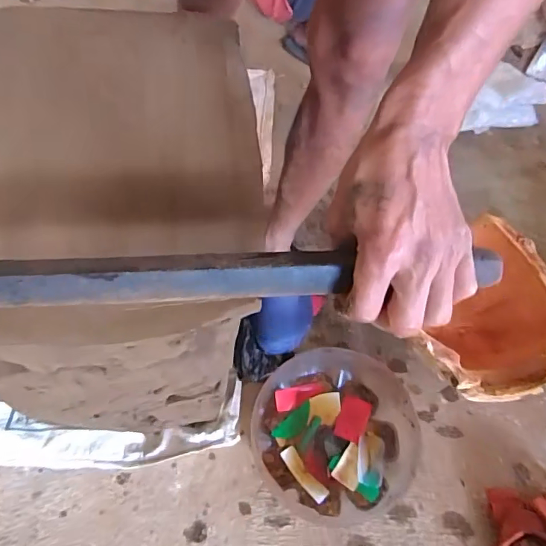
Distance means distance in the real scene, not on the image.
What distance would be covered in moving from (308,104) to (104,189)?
32.1cm

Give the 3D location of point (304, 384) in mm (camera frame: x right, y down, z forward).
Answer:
(55, 190, 779)

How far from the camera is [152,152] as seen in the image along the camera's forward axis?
450 millimetres

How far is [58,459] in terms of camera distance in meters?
0.723

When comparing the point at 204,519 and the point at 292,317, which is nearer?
the point at 204,519

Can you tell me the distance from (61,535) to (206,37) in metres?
0.711

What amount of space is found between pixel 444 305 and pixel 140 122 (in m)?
0.347

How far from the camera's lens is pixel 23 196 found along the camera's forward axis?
1.337ft

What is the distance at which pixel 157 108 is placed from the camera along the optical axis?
485 millimetres

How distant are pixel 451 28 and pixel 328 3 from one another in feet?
0.801

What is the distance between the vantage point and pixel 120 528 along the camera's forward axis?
2.234 ft

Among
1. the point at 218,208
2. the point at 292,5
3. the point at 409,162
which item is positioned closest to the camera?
the point at 409,162

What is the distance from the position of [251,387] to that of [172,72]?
0.506 metres

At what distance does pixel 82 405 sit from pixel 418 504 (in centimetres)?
52.5

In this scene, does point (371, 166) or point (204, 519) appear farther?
point (204, 519)

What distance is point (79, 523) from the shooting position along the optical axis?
2.239 ft

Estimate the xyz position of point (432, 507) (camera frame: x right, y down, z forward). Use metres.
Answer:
(0.250, 0.367, 0.704)

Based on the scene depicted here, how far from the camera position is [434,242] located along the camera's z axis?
28.2 centimetres

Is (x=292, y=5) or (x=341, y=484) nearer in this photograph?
(x=341, y=484)

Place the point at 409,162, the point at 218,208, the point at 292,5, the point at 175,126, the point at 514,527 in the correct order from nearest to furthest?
the point at 409,162
the point at 218,208
the point at 175,126
the point at 514,527
the point at 292,5

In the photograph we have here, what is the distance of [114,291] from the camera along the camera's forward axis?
11.86 inches

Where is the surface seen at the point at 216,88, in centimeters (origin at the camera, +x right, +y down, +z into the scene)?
(-6.1, -19.7, 50.5)

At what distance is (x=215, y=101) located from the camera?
1.626ft
